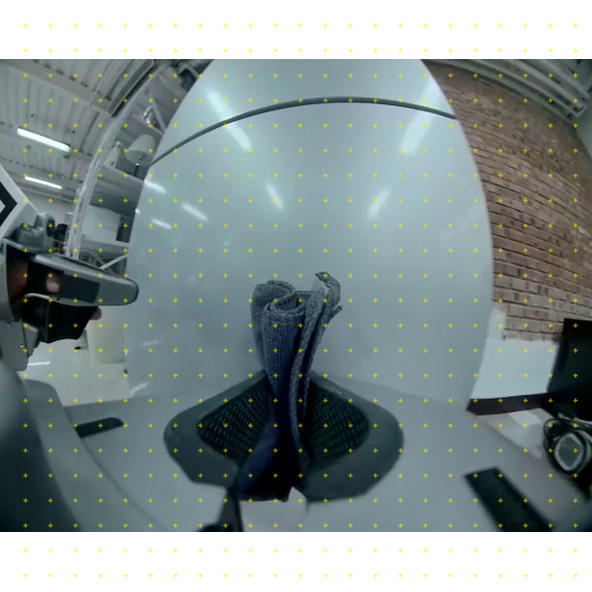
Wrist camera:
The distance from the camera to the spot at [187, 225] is 185 mm.
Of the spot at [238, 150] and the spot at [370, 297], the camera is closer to the spot at [370, 297].
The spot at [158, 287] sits 205 mm from the camera.
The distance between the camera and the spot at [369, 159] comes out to 127 mm.
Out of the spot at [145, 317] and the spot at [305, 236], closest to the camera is the spot at [305, 236].
